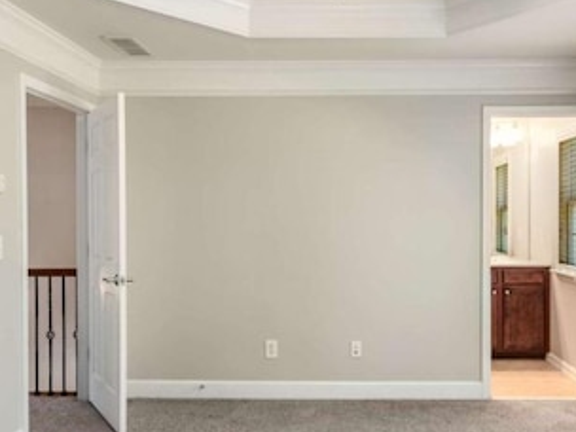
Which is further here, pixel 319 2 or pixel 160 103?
pixel 160 103

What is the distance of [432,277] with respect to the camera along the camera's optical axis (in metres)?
4.10

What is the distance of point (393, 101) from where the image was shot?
13.6 feet

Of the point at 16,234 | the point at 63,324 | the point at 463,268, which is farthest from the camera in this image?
the point at 63,324

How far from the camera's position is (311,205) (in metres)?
4.22

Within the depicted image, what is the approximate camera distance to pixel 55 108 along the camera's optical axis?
5267 mm

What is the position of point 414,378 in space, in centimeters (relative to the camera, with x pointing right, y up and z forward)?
(96, -122, 410)

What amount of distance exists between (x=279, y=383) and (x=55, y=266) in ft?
7.96

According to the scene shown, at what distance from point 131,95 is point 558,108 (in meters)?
3.20

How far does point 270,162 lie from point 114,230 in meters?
1.22

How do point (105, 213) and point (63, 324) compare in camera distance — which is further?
point (63, 324)

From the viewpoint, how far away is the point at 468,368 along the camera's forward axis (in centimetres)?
405

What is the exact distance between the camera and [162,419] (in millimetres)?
3803

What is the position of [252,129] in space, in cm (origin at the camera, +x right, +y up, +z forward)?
(-25, 65, 426)

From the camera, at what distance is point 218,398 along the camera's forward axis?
13.9 ft

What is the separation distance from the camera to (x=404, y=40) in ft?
11.6

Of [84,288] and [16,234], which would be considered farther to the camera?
[84,288]

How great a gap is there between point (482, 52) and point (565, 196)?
6.40 ft

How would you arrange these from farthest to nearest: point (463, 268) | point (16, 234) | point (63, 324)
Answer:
point (63, 324) → point (463, 268) → point (16, 234)

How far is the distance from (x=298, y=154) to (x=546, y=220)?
2643 millimetres

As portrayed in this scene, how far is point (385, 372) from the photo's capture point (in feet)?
13.5

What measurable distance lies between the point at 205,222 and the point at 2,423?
5.91 ft

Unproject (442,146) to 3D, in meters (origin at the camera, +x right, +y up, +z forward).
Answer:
(1.17, 0.52, 4.10)
